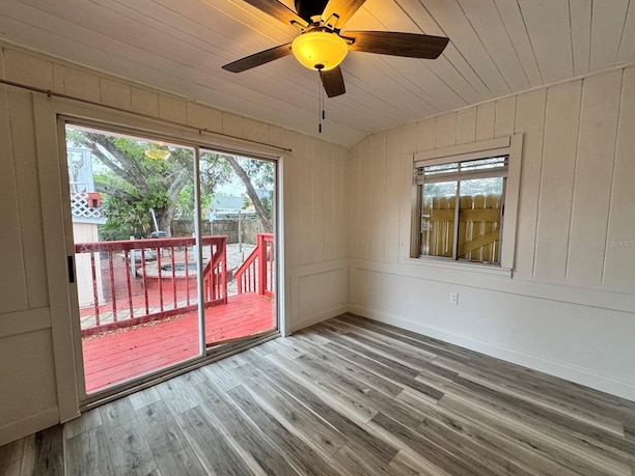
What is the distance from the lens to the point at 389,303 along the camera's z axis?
350 centimetres

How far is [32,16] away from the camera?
144cm

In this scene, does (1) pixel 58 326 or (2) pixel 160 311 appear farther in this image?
(2) pixel 160 311

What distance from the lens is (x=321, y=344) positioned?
294cm

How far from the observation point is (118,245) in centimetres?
235

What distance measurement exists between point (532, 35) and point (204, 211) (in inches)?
110

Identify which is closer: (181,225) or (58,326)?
(58,326)

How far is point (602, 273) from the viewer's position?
216 centimetres

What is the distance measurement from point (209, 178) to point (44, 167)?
3.91 ft

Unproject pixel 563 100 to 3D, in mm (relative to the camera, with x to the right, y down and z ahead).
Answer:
(2056, -1151, 2262)

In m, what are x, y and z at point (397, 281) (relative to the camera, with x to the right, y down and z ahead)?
(1.03, 0.56, 3.42)

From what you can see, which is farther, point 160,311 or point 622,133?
point 160,311

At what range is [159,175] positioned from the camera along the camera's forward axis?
2.37m

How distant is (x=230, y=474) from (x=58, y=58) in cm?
275

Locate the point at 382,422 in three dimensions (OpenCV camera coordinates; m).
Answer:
(0.45, 1.28, 1.82)

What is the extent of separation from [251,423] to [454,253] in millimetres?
2585

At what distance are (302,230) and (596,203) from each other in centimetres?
269

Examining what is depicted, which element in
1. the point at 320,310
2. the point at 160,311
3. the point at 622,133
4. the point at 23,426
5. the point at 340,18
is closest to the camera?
the point at 340,18

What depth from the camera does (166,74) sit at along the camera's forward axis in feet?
6.61

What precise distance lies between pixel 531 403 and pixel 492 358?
65cm

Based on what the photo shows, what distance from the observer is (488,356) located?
2.69 meters

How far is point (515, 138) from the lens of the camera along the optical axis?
2.50 m

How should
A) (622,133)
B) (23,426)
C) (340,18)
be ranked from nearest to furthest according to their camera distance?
(340,18), (23,426), (622,133)
